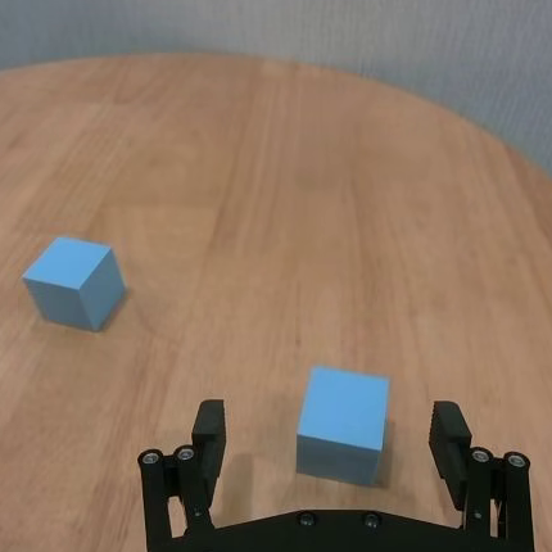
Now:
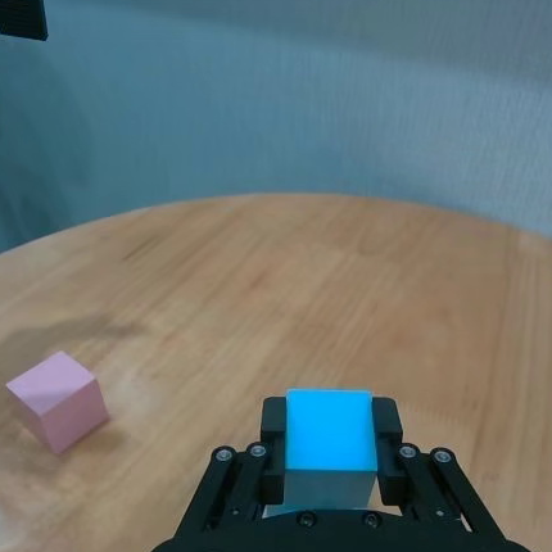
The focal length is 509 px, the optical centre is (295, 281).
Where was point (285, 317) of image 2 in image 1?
[45, 166]
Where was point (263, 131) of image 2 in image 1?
[2, 8]
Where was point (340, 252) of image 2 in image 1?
[97, 105]
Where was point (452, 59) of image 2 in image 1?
out of view
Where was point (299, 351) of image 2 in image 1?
[62, 188]
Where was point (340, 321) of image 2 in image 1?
[99, 158]
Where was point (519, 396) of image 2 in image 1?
[255, 178]
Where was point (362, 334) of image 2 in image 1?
[120, 164]
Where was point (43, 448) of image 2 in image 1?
out of view
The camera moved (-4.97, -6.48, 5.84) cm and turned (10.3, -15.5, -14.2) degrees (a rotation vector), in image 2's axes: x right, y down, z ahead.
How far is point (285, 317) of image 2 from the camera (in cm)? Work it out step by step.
Match in image 1: (45, 166)
Lens distortion: small
Corrected for the turn = (45, 166) rotated by (-10.3, 15.5, 14.2) degrees = (223, 229)
Parallax in y = 229 - 317 = -88 px
Pixels from centre = 229 - 281 = -52 px
Depth = (focal length * move down - pixels from centre * move ahead) / parallax = (509 * (-6.48) - (-52) * 5.84) / (-88) = (-3298.32 - (-303.68)) / (-88) = -2994.64 / (-88) = 34.0 cm
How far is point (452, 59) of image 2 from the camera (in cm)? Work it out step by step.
Match in image 1: out of view, so can't triangulate
Depth ≈ 41.8 cm
